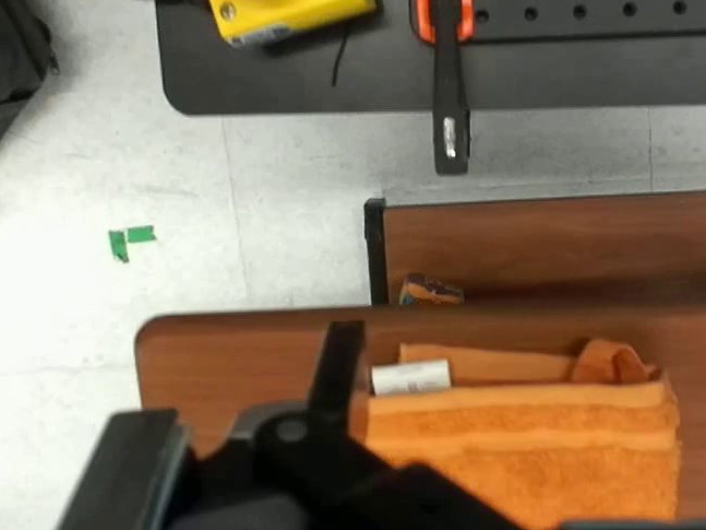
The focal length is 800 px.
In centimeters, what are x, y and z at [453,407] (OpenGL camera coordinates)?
(5.2, -7.3, -41.1)

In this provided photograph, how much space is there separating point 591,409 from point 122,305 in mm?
1006

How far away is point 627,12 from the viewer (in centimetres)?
41.1

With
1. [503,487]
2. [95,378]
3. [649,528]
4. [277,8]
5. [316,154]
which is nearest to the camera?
[649,528]

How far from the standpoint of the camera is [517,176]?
1.158 meters

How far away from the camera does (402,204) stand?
46.25 inches

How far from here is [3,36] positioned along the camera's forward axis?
105.7cm

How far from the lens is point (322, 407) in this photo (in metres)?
0.124

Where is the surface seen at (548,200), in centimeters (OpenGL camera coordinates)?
(27.5, 9.1, -110.3)

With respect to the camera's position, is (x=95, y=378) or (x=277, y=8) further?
(x=95, y=378)

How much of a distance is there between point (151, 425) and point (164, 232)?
1159mm

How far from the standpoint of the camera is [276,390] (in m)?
0.449

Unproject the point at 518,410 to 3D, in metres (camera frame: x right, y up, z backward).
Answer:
(0.085, -0.075, -0.405)

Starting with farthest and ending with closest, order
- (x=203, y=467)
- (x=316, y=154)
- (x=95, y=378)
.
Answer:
1. (x=95, y=378)
2. (x=316, y=154)
3. (x=203, y=467)

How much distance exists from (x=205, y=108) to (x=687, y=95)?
26.7 centimetres

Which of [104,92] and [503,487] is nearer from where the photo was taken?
[503,487]

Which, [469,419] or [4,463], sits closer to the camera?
[469,419]

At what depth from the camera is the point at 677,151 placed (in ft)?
3.657

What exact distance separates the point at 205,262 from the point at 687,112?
29.32 inches

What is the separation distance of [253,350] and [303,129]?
0.767 metres

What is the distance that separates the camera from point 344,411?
12.4cm

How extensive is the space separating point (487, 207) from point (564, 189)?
0.134 meters

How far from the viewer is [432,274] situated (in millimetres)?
1144
